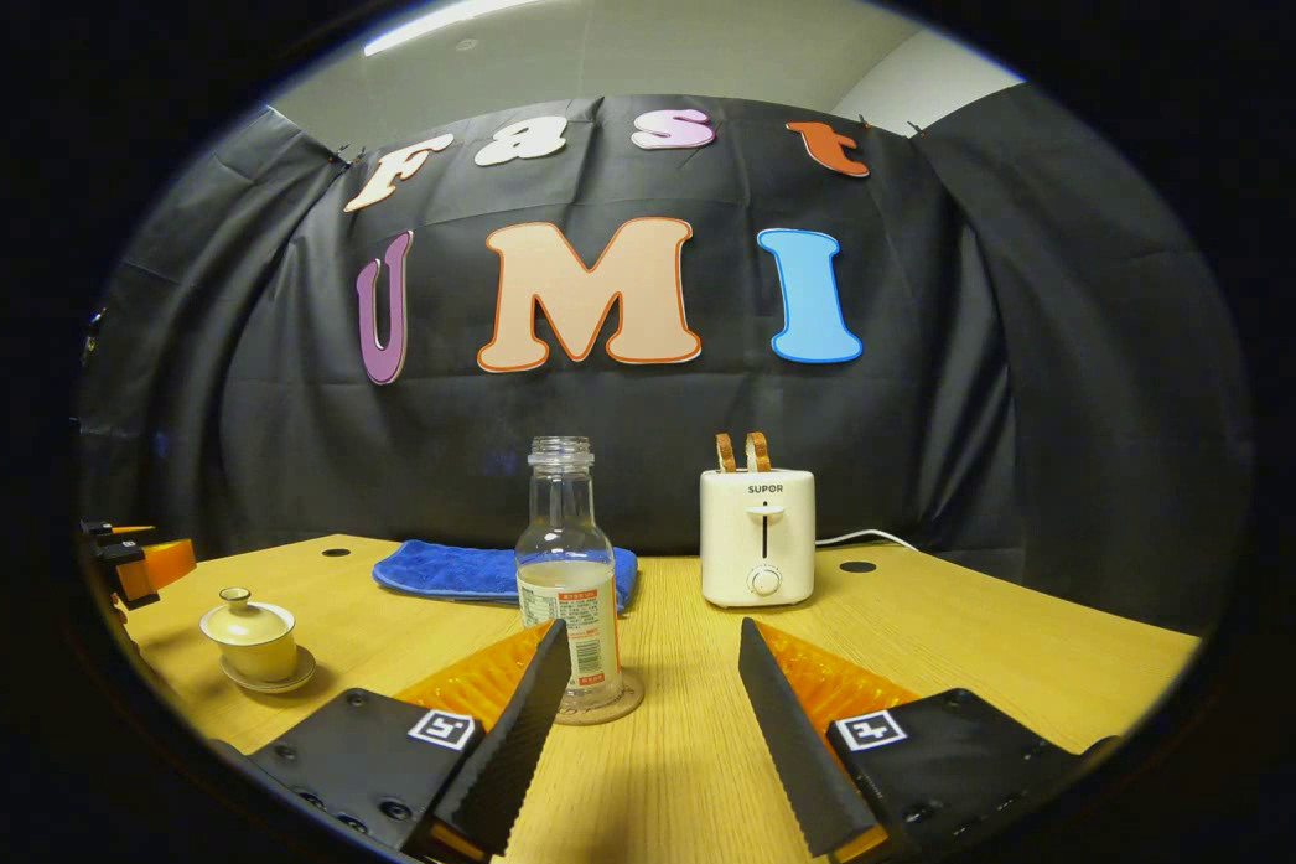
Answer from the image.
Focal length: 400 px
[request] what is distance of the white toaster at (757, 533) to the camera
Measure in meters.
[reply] 0.380 m or so.
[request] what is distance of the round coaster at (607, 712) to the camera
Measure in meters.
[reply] 0.203 m or so.
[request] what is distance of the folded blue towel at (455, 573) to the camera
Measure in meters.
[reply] 0.425 m or so.
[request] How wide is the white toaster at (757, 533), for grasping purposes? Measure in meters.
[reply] 0.116 m, roughly.
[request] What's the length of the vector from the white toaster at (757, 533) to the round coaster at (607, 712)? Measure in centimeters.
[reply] Close to 24.0 cm.
